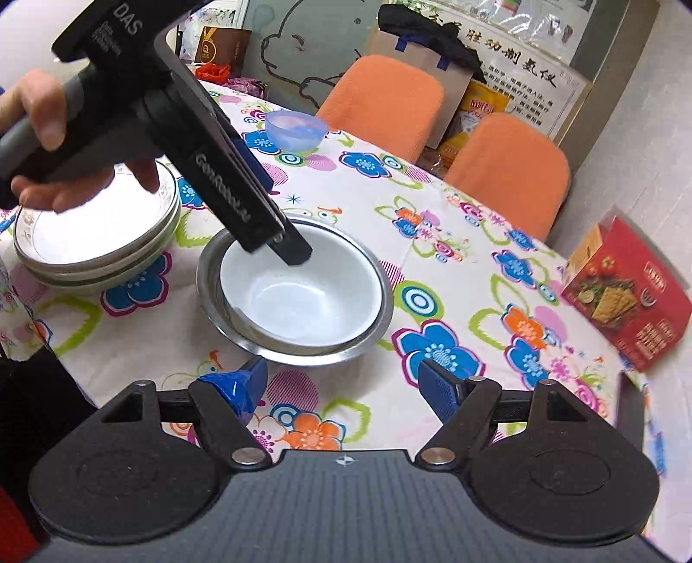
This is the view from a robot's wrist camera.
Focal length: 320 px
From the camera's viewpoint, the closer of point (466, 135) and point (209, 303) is point (209, 303).
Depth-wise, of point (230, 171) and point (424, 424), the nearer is point (230, 171).
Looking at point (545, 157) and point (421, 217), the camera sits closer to point (421, 217).
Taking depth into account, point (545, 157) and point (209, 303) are 1019 millimeters apart.
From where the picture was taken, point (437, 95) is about 824 millimeters away.
